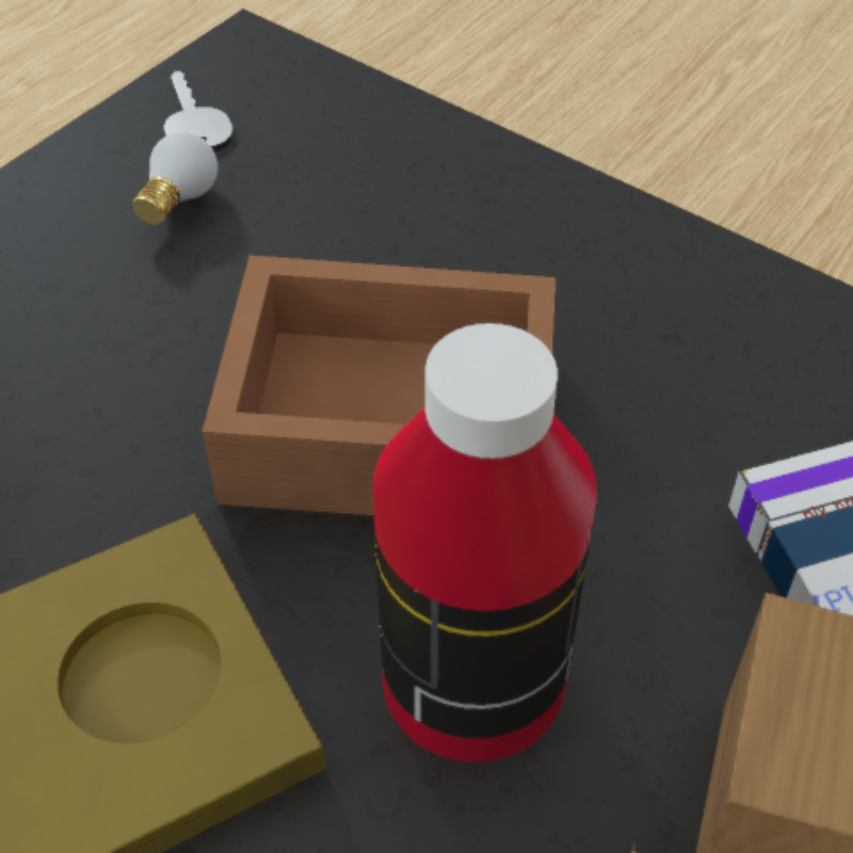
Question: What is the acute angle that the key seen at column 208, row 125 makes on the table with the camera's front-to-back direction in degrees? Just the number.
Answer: 19

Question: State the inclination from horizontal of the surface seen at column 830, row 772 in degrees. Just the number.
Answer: 0

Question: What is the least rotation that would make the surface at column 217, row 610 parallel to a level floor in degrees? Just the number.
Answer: 0

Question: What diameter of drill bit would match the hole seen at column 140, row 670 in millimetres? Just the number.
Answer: 47

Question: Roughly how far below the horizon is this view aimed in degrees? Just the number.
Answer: 50

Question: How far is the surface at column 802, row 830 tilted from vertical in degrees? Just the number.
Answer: 1

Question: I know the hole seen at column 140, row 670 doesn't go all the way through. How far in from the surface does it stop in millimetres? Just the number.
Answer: 7

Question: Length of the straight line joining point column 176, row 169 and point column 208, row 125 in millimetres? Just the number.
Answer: 56

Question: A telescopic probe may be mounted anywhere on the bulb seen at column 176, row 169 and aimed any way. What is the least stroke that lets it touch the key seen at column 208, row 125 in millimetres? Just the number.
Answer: 12

